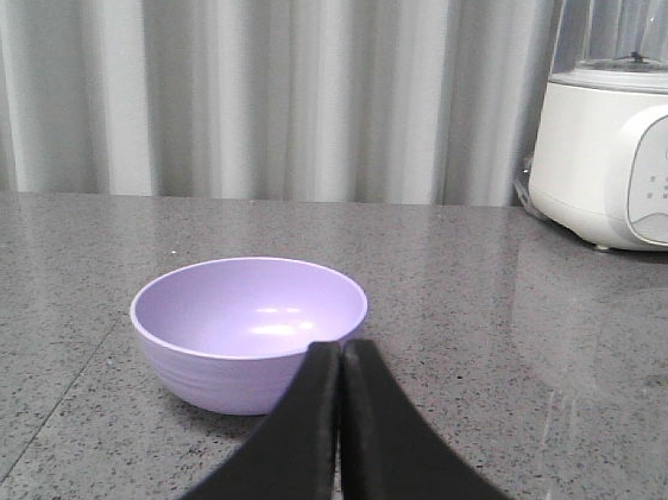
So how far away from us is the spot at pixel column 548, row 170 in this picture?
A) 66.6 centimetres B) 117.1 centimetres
A) 66.6 centimetres
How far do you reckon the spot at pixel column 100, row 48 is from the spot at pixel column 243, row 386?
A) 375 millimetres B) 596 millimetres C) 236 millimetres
B) 596 millimetres
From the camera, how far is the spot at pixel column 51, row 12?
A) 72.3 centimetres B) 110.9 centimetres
A) 72.3 centimetres
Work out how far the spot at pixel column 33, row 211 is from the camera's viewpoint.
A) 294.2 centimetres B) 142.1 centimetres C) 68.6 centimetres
C) 68.6 centimetres
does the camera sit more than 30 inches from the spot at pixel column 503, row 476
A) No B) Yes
A) No
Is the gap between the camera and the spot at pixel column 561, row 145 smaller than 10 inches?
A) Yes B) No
B) No
